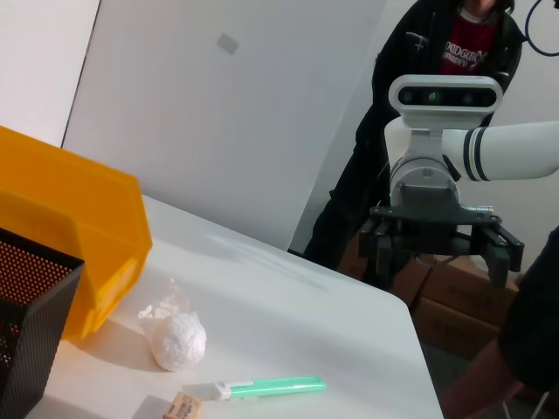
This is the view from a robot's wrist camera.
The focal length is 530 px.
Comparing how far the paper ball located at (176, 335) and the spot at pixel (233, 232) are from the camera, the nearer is the paper ball located at (176, 335).
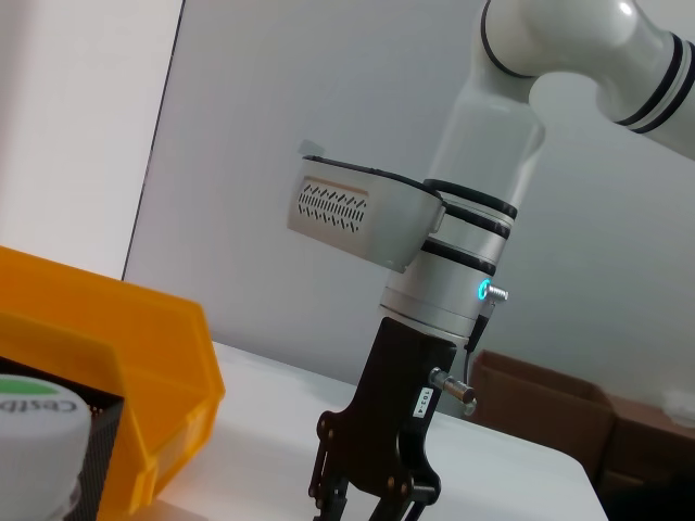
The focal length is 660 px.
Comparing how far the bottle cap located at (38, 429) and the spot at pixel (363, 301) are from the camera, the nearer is the bottle cap located at (38, 429).
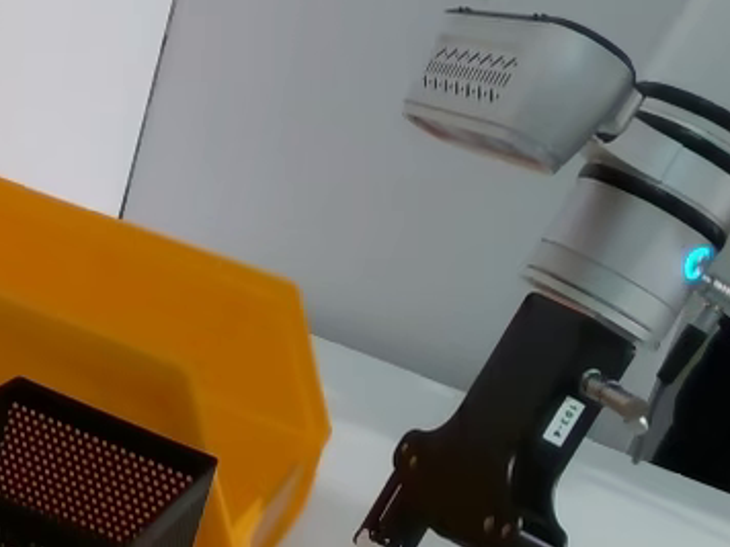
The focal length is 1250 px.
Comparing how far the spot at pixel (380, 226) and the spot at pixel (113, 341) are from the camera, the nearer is the spot at pixel (113, 341).
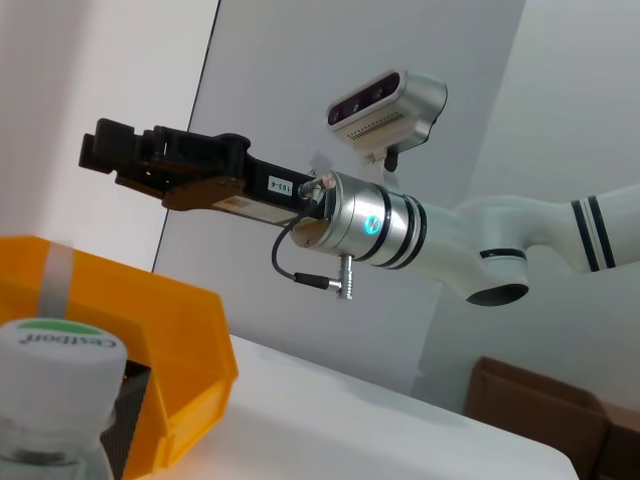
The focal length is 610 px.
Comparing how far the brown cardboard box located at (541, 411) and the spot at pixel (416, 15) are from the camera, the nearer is the spot at pixel (416, 15).
